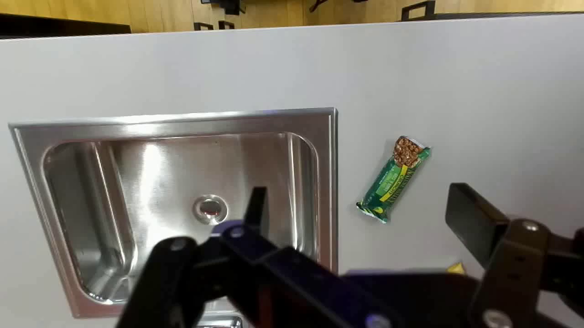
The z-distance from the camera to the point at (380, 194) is 0.50 m.
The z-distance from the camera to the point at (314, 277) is 0.08 m.
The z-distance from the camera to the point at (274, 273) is 0.09 m.
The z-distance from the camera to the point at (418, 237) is 0.56 m.
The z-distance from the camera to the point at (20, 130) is 0.49 m.
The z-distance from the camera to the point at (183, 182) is 0.63 m.
